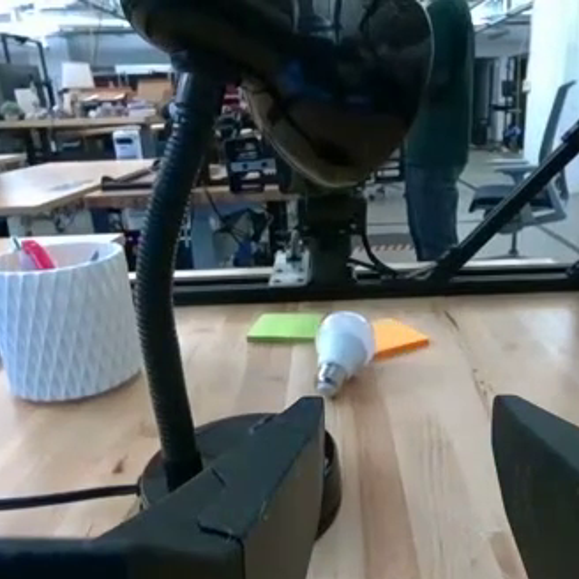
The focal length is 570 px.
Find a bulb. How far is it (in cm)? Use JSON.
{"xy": [346, 338], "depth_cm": 51.9}
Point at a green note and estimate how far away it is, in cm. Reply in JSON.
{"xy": [279, 327], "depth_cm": 64.2}
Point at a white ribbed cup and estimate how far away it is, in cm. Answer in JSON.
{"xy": [60, 309], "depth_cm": 45.8}
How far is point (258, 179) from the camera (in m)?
0.583
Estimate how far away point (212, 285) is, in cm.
76.5
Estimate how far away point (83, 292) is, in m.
0.466
